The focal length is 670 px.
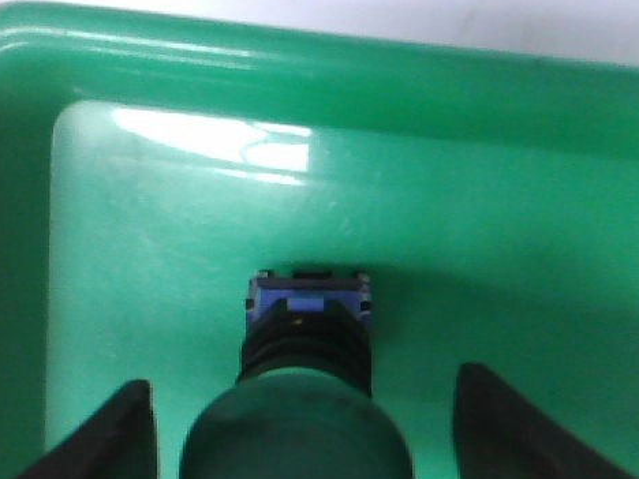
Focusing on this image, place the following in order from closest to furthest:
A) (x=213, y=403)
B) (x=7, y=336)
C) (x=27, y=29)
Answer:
(x=213, y=403)
(x=27, y=29)
(x=7, y=336)

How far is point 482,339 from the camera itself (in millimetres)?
185

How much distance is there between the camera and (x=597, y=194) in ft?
0.576

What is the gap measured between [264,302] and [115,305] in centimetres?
5.5

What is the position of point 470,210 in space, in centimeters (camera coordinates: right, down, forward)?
(3.9, -0.7, 17.8)

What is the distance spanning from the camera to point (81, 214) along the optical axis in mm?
179

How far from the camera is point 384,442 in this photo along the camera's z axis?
0.350 feet

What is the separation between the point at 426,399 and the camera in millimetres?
190

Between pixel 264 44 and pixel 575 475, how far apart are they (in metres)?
0.103

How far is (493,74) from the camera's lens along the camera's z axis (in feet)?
0.468

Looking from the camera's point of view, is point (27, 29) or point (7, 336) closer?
point (27, 29)

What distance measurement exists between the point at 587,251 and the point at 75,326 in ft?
0.457

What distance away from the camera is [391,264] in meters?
0.182

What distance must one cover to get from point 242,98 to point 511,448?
0.103 meters

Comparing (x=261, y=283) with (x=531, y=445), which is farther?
(x=261, y=283)

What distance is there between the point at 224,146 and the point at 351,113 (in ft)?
0.118

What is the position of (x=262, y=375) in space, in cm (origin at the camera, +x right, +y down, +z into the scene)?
(-1.0, 2.3, 11.2)

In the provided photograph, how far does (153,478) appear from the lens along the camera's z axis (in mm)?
104

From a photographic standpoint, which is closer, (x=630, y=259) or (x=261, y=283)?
(x=261, y=283)

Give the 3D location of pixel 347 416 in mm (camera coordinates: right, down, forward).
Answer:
(4, 28, 106)

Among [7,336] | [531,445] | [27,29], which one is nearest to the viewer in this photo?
[531,445]

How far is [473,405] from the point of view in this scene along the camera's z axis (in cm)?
10.0

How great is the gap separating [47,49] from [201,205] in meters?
0.054
